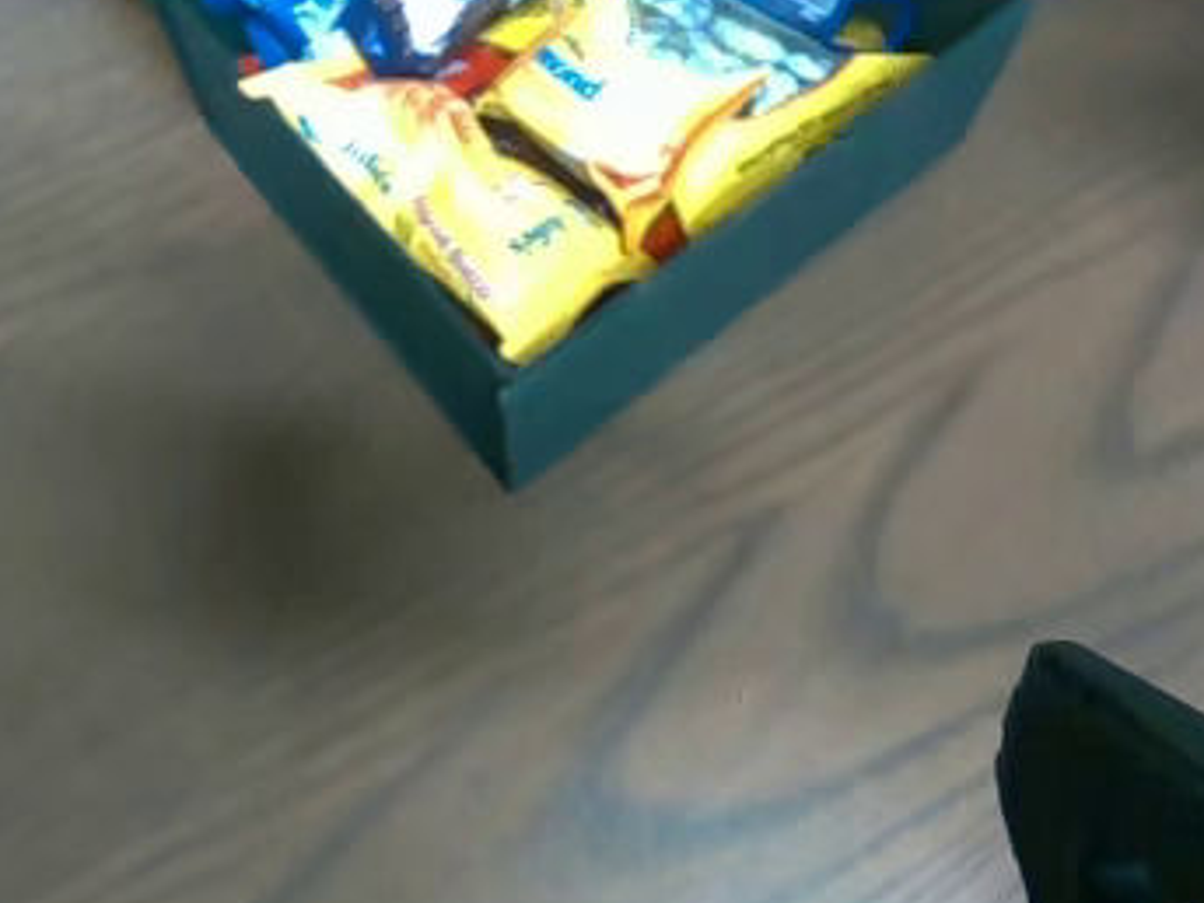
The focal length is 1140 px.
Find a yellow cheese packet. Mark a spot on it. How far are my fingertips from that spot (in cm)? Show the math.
Where the fingertips would meet: pixel (458, 701), depth: about 9.5 cm
Yellow cheese packet: pixel (488, 225), depth: about 30.7 cm
Forward = object depth - fingertip depth = 30.7 - 9.5 = 21.2 cm
Right of the fingertips: about 0.6 cm
Down from the fingertips: about -5.3 cm
Distance = sqrt(forward^2 + right^2 + down^2) = sqrt(21.2^2 + 0.6^2 + (-5.3)^2) = 21.9 cm
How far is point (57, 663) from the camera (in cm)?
33.6
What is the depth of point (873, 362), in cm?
36.2
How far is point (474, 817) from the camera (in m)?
0.309
